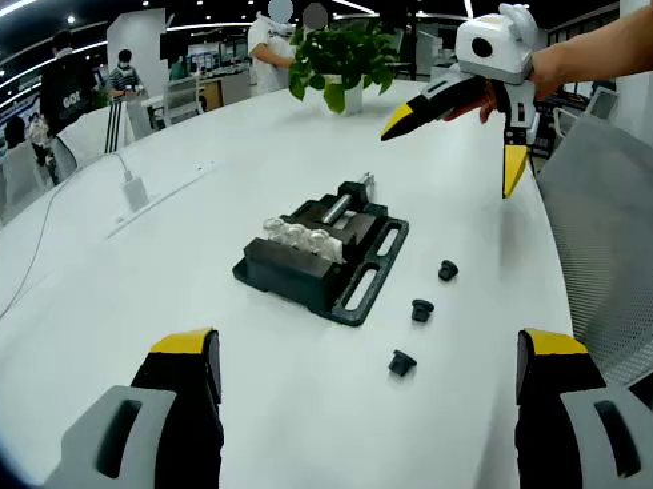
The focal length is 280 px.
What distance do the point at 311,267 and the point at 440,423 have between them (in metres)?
0.150

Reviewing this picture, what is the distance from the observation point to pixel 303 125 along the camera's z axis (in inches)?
29.59

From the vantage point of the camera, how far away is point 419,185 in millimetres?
414

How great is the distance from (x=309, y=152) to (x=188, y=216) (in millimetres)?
289

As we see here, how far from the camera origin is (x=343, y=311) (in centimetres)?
22.9

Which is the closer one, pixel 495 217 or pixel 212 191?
pixel 495 217

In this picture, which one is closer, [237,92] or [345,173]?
[345,173]

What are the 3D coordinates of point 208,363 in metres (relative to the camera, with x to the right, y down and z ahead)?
(-0.042, 0.042, 0.087)

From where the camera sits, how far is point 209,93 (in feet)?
12.707

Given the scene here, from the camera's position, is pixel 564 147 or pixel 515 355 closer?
pixel 515 355

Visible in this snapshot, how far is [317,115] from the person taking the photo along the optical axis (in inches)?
33.38

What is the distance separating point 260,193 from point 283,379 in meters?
0.304

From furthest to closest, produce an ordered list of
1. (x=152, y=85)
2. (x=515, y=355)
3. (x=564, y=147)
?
(x=152, y=85) → (x=564, y=147) → (x=515, y=355)

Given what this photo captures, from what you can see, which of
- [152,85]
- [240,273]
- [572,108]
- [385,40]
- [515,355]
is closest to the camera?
[515,355]

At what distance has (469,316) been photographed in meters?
0.216

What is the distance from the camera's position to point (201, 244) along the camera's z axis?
329 millimetres

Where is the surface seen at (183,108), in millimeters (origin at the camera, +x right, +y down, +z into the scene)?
(-1594, -1389, 2497)

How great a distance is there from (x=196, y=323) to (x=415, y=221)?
0.273m

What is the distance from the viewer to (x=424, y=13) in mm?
4033

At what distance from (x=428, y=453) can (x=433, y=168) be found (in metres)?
0.452

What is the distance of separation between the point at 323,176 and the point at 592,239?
41.1 centimetres

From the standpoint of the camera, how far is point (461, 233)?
310mm

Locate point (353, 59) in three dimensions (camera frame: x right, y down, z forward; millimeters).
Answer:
(61, -498, 642)
